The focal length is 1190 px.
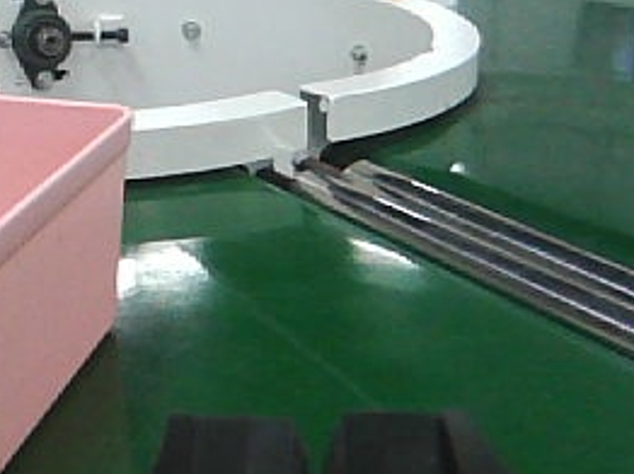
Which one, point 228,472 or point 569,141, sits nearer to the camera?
point 228,472

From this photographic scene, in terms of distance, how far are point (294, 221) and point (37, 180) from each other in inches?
6.99

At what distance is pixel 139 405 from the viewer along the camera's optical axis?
1.603ft

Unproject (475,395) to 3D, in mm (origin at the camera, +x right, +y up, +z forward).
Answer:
(66, -66, 503)

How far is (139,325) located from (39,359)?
0.105 metres

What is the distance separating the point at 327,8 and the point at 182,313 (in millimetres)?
629

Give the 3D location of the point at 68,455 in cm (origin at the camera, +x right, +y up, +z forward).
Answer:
(-9.3, -8.2, 45.2)

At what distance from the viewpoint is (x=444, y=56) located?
890 millimetres

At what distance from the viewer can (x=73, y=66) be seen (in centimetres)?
117.6

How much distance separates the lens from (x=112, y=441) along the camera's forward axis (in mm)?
464

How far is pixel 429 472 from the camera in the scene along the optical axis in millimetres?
106

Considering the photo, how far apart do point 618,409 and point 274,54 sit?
2.433 feet

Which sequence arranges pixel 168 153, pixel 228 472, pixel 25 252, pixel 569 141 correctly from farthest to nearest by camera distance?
pixel 569 141 > pixel 168 153 > pixel 25 252 > pixel 228 472

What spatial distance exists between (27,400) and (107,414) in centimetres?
4.4

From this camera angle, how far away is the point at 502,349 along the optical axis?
21.32 inches

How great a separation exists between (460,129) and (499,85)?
0.420 feet

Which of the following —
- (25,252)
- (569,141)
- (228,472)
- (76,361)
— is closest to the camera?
(228,472)

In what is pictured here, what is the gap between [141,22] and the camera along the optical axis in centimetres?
118.5

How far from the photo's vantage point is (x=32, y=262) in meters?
0.427

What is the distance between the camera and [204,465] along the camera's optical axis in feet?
0.346

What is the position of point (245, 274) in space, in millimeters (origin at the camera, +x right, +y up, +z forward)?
(-36, -19, 606)

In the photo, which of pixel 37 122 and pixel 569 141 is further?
pixel 569 141
